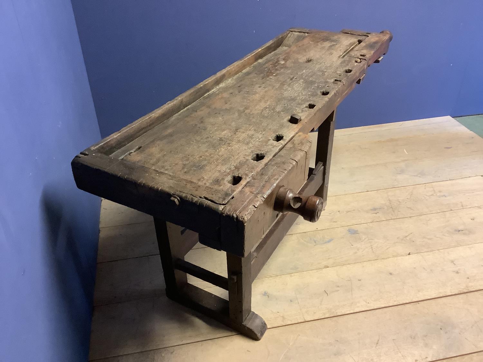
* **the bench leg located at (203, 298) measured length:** 0.73 m.
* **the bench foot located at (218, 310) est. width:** 0.11 m.
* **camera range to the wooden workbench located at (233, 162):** 2.42 m.
